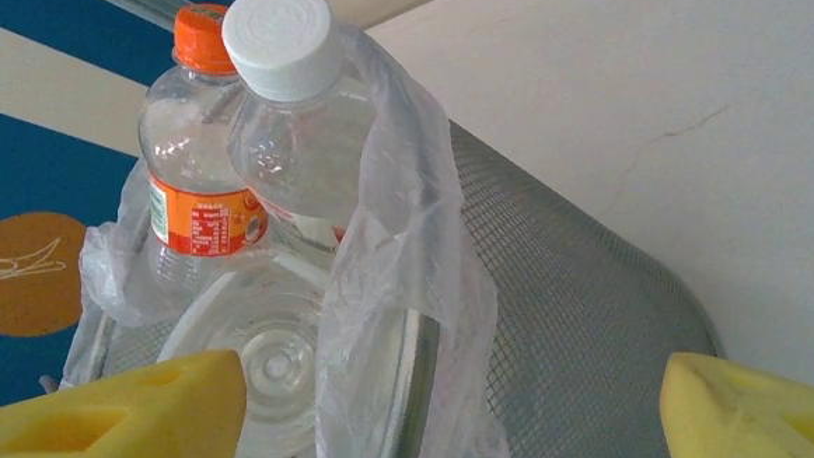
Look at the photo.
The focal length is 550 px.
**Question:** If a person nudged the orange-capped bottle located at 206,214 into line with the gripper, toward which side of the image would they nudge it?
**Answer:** right

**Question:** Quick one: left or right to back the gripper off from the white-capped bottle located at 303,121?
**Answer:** right

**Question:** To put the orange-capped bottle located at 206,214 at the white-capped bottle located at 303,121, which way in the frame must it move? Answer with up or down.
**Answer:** up

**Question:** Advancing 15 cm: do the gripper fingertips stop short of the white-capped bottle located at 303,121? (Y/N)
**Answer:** N

